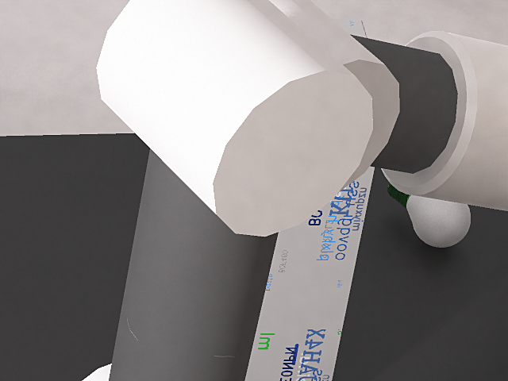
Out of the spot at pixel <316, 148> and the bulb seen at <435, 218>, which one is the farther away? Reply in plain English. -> Farther: the bulb seen at <435, 218>
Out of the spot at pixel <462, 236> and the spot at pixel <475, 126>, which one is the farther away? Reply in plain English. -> Farther: the spot at pixel <462, 236>
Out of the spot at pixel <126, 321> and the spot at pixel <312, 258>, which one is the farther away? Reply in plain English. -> Farther: the spot at pixel <312, 258>
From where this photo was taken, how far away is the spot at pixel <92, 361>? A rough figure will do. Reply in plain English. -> 1125 millimeters, roughly.
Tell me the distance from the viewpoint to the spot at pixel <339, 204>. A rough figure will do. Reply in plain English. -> 1027 millimeters.
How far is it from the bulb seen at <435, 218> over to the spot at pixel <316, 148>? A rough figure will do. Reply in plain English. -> Roughly 494 millimeters in a straight line.
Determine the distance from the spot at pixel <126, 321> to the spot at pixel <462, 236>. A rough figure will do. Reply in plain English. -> Around 463 millimeters.
